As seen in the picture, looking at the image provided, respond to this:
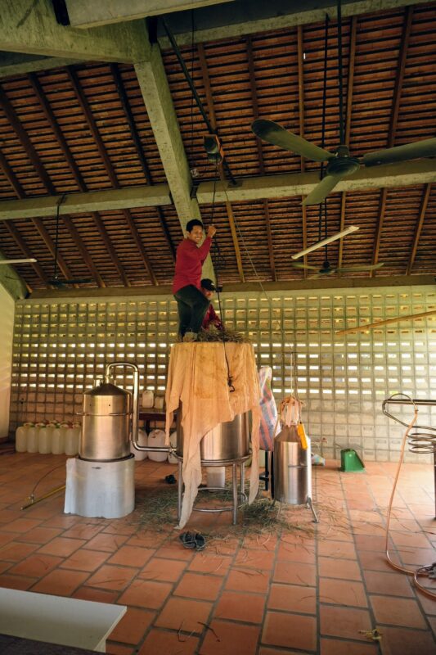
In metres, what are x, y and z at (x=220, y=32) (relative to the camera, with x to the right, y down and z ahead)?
(0.03, -3.59, 4.87)

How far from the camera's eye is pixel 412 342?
7793 millimetres

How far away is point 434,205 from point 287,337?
140 inches

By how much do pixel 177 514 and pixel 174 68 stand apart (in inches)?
230

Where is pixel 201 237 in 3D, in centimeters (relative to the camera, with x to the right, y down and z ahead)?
(-19, -105, 468)

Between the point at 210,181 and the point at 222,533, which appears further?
the point at 210,181

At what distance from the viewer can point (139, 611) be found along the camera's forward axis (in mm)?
2744

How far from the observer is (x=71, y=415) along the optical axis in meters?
8.96

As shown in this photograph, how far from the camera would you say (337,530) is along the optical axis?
420cm

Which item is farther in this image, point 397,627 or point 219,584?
point 219,584

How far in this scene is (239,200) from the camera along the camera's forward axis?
684 cm

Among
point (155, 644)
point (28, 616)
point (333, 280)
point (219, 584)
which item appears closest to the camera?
point (28, 616)

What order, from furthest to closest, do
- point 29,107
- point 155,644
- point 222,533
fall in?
point 29,107 → point 222,533 → point 155,644

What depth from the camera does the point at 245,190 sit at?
21.8ft

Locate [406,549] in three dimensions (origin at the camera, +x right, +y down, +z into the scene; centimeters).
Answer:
(176, 208, 375)

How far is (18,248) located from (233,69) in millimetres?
5918

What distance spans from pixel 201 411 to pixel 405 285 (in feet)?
19.0

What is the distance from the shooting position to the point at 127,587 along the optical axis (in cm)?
305

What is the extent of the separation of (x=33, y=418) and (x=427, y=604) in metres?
8.46

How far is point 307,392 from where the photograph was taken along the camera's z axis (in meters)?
8.05

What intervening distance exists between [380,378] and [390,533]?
410 centimetres

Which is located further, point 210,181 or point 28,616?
point 210,181

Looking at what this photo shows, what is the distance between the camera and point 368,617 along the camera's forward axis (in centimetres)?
269
